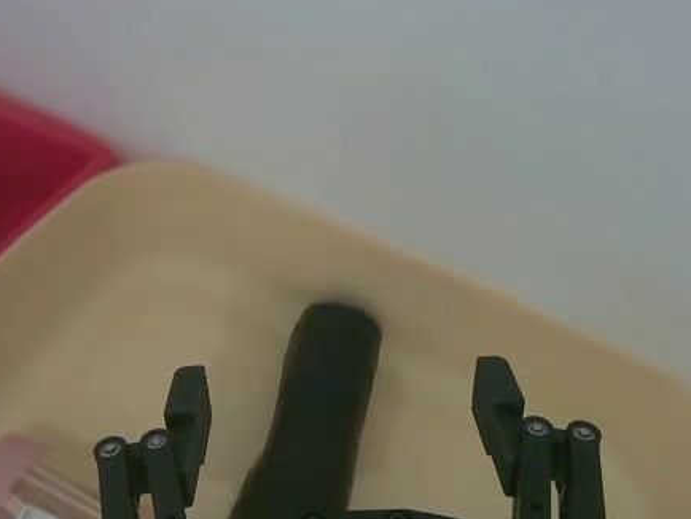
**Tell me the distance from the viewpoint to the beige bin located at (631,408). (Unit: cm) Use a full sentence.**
Measured from the camera, the beige bin located at (631,408) is 33.0cm away.

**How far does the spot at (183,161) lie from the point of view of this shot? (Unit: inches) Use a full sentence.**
The depth of the spot at (183,161) is 14.1in.

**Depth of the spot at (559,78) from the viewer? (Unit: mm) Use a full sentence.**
The spot at (559,78) has a depth from the camera of 244mm.

